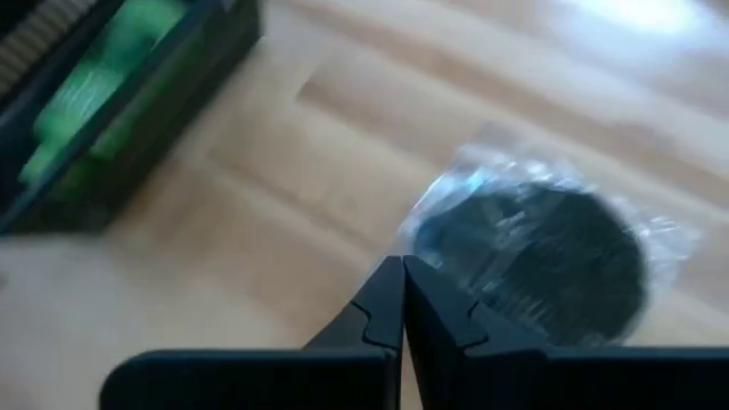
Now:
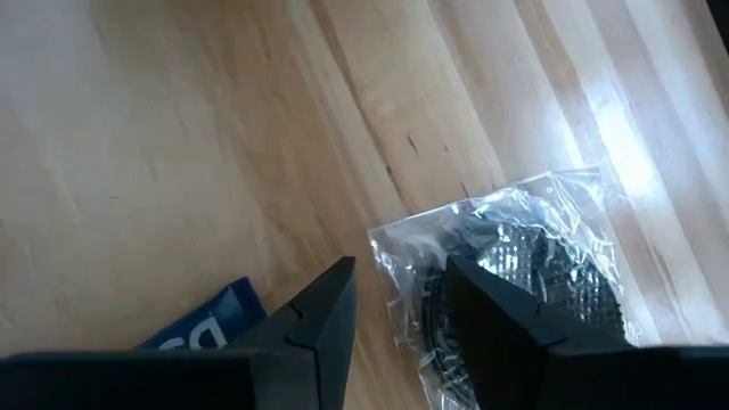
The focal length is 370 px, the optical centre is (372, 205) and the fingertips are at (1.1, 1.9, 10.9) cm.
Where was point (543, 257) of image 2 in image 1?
[513, 201]
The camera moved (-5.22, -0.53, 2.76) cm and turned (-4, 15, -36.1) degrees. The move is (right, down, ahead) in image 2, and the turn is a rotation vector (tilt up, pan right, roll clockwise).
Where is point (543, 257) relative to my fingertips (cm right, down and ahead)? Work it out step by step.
In image 1: (513, 201)
Lens distortion: small
Corrected for the turn = (513, 201) rotated by (4, -15, 36.1) degrees = (400, 228)
Parallax in x = 400 - 543 = -143 px
Pixels from centre = 400 - 372 = 28 px
Depth = (focal length * move right - pixels from centre * move ahead) / parallax = (370 * (-5.22) - 28 * 2.76) / (-143) = (-1931.4 - 77.28) / (-143) = -2008.68 / (-143) = 14.0 cm
Right of the camera = (x - centre x) * depth / focal length = (543 - 372) * 14.0 / 370 = 6.5 cm
Down from the camera = (y - centre y) * depth / focal length = (257 - 205) * 14.0 / 370 = 2.0 cm
From the fingertips = (right, down, depth) - fingertips = (6.5, 2.0, 14.0) - (1.1, 1.9, 10.9) = (5.4, 0.1, 3.1) cm
Would the fingertips close on that exact spot? no
